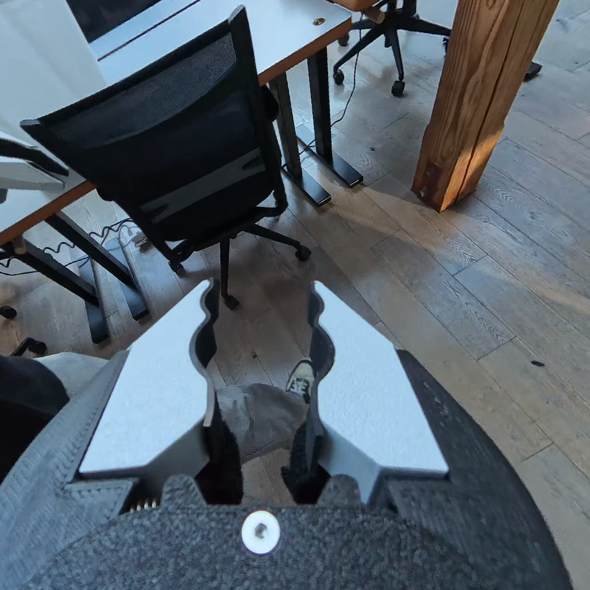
In this photo, of the spot at pixel 384,437 and the spot at pixel 538,431, the more distant one is the spot at pixel 538,431.
The vector from the spot at pixel 538,431 to the spot at pixel 297,60 has a length of 131.1 centimetres.
As the crow flies, the spot at pixel 151,266 to the spot at pixel 263,181 is 86.1 centimetres.
The depth of the spot at pixel 396,483 is 6.0 centimetres.
Along the camera's viewing axis, the spot at pixel 151,266 is 158.2 centimetres out.
Between the spot at pixel 458,326 and the spot at pixel 297,60, the lens is nearest to the spot at pixel 297,60.
